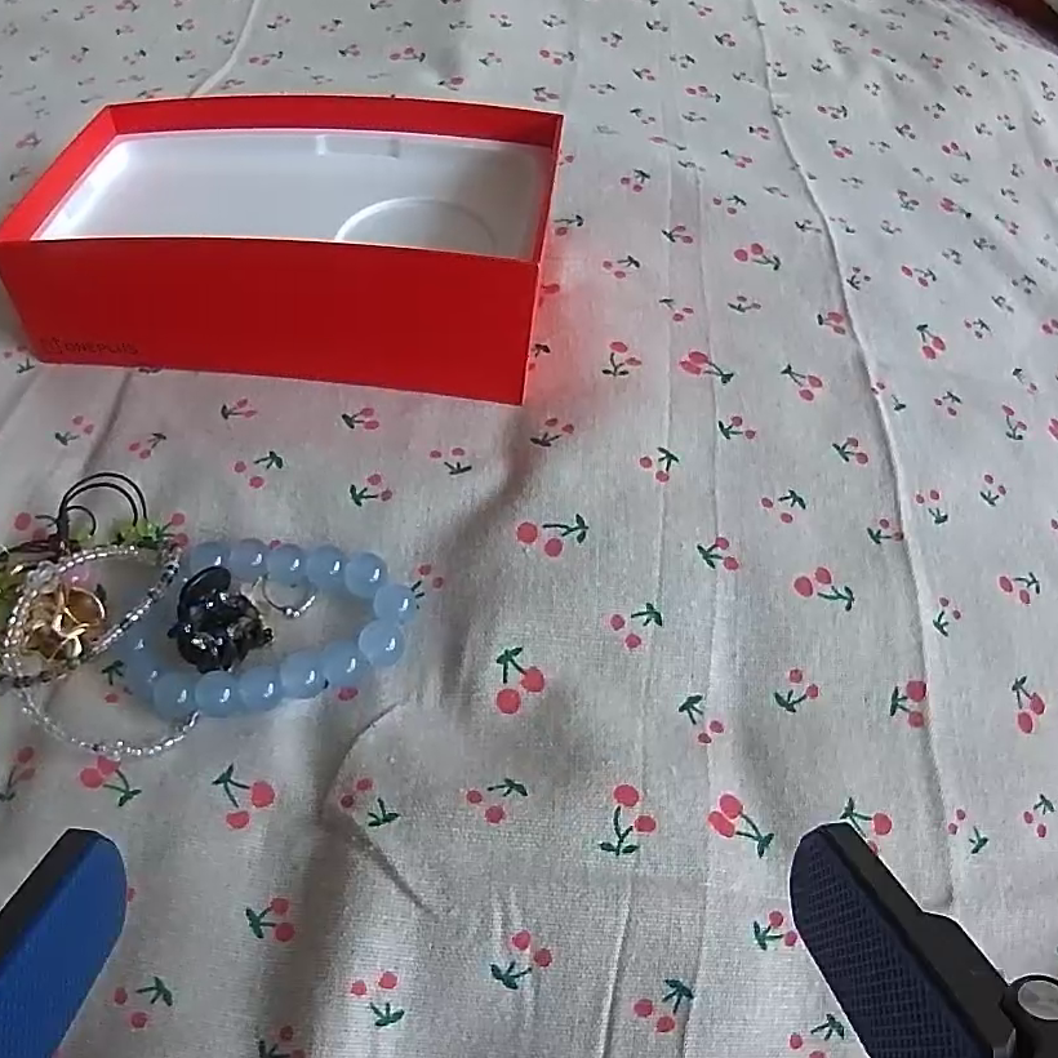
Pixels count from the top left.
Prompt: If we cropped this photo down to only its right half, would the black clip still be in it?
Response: No.

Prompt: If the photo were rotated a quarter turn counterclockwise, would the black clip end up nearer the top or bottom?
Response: Bottom.

